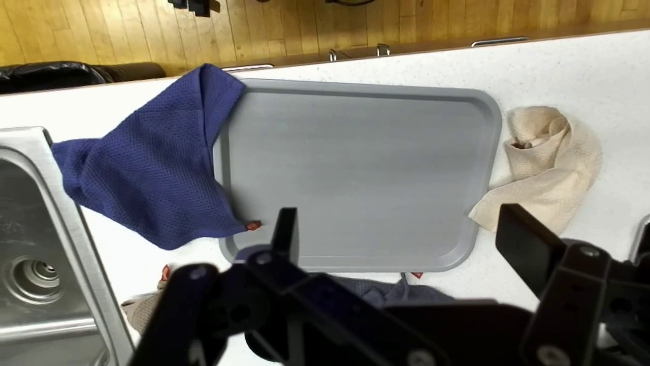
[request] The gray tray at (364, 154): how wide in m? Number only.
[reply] 0.41
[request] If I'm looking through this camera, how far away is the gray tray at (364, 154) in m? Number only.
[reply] 0.55
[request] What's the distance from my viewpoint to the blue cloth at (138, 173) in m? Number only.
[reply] 0.51
